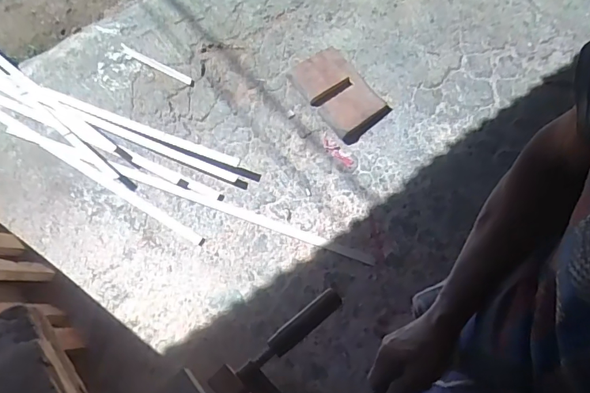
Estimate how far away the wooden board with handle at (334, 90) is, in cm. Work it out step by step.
Opposite edges: (307, 58), (369, 129)
Actual span ≈ 32.2 cm
Span in pixels = √((369 - 307)² + (129 - 58)²) = 94 px
Focal length ≈ 460 px
Distance from the camera = focal length · actual span / span in pixels = 460 · 32.2 / 94 = 157.6 cm
